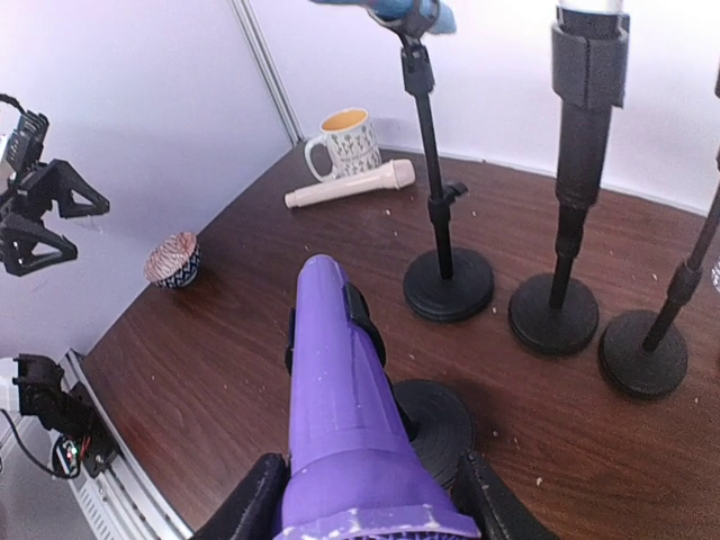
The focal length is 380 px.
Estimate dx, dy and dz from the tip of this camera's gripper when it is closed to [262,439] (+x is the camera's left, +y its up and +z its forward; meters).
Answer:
(0.120, -0.142, 0.305)

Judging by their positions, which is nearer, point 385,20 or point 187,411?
point 385,20

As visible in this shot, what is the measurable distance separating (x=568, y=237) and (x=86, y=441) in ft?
2.206

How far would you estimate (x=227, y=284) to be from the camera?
59.7 cm

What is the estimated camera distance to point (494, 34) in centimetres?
48.2

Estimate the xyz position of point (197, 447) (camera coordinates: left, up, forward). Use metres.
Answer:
(0.208, -0.223, 0.406)

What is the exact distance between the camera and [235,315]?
0.544 meters

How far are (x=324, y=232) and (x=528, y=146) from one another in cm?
37.9

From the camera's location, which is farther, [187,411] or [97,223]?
[97,223]

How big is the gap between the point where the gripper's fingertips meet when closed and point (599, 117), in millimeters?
212

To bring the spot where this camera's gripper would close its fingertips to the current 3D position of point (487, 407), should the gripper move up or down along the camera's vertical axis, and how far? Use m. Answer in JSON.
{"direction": "down", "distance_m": 0.089}

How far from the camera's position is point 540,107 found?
0.530m

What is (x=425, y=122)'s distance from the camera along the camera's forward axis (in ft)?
1.003

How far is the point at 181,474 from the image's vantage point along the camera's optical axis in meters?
0.383

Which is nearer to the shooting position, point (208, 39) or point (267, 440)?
point (267, 440)

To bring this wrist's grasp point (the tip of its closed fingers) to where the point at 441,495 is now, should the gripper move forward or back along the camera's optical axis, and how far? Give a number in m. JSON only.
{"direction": "back", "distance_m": 0.021}

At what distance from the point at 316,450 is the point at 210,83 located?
0.826 m

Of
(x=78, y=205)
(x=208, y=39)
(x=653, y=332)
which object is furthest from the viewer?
(x=208, y=39)

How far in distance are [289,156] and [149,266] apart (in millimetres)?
403

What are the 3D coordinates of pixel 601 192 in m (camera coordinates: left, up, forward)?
(-0.372, 0.118, 0.516)

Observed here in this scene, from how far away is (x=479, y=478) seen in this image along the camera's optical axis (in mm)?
74

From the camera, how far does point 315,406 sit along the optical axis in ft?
0.344

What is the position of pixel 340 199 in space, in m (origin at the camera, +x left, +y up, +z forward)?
(0.045, 0.120, 0.671)

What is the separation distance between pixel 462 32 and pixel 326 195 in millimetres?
359

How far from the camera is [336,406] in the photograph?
0.101 m

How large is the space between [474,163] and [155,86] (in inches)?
24.73

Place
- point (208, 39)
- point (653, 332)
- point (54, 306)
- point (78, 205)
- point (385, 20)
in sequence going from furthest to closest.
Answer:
point (208, 39)
point (54, 306)
point (78, 205)
point (653, 332)
point (385, 20)
